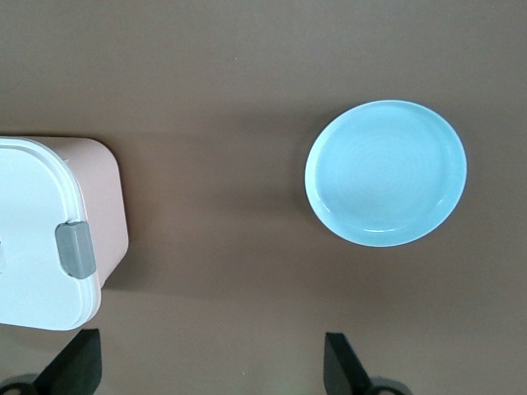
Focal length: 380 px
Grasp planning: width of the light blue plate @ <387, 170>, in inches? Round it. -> I'd put it at 7 in.
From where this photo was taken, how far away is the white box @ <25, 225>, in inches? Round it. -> 16 in, roughly.
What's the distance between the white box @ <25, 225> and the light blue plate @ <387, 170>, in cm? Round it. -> 43 cm or so.
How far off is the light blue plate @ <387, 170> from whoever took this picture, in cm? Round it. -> That's 47 cm.
